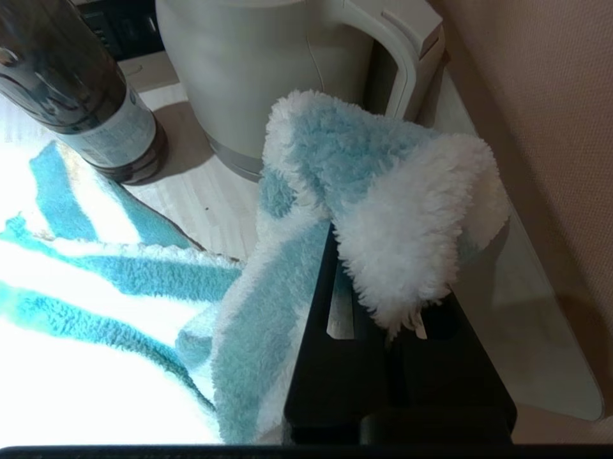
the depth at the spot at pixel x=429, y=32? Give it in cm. 18.7 cm.
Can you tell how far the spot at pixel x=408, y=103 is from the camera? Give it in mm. 221 mm.
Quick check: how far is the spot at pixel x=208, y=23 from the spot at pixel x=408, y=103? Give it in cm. 11.2 cm.
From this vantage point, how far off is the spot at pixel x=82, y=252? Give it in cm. 32.2 cm.
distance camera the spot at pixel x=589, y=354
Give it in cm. 17.7 cm.
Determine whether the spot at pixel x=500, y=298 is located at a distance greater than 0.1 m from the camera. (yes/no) Yes.
